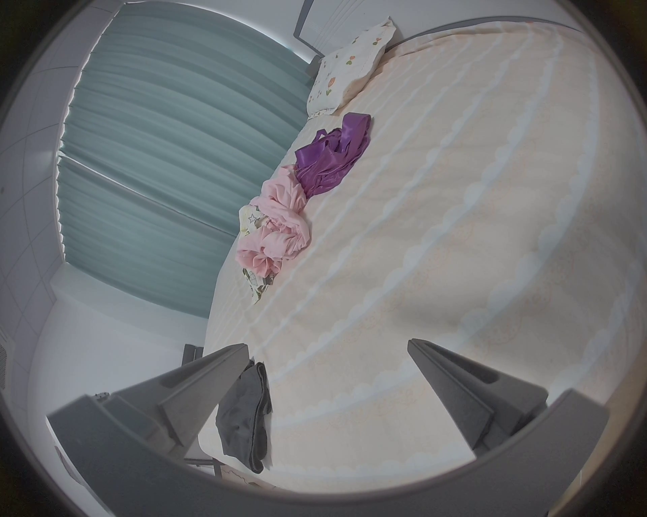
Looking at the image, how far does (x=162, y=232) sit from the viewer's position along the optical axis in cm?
144.1

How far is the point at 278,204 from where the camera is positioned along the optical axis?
386 millimetres

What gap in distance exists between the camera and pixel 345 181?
0.307m

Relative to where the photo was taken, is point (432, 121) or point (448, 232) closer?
point (448, 232)

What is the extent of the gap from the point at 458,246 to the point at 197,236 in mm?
2092

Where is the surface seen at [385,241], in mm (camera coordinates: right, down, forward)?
(70, -20, 188)

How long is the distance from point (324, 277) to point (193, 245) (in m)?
2.015

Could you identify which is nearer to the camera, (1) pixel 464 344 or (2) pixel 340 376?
(1) pixel 464 344

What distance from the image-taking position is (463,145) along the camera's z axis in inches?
5.38

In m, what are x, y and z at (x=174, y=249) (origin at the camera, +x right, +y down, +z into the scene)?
(-1.670, -0.114, 1.603)

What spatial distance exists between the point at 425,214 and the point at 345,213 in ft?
0.442

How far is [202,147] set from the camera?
3.697ft

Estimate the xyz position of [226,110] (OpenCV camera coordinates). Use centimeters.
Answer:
(-76.6, -118.0, 100.8)

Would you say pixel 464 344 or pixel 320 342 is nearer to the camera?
pixel 464 344

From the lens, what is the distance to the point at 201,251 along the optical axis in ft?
5.684

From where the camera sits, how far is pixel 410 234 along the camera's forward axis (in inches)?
6.49

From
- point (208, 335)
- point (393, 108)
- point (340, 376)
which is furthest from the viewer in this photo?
point (208, 335)

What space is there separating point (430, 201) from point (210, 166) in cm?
171.2

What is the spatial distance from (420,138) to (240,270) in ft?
2.522

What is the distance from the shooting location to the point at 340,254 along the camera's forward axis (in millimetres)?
243

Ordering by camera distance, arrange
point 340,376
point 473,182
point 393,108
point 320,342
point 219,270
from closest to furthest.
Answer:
point 473,182
point 340,376
point 320,342
point 393,108
point 219,270

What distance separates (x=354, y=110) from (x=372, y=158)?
0.982 ft

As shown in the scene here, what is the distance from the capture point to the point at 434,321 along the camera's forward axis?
118 millimetres
